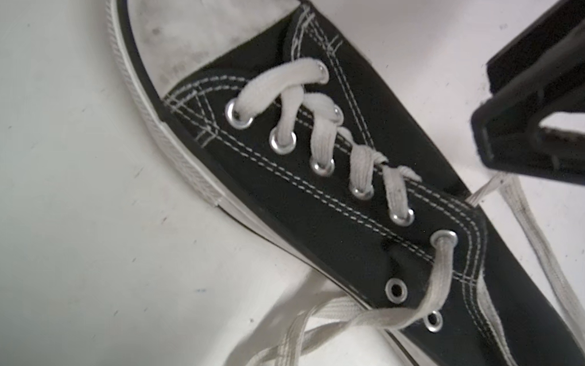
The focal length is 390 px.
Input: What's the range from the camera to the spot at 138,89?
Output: 5.7 in
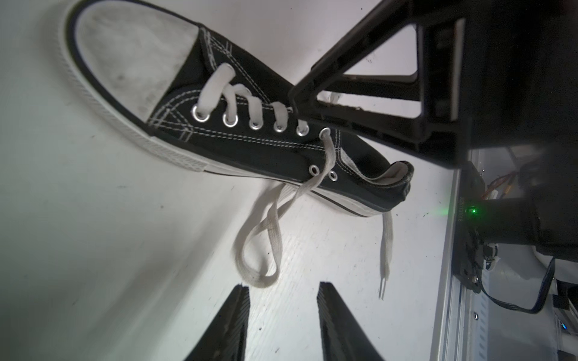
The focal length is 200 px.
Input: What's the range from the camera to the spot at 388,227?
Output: 9.2 in
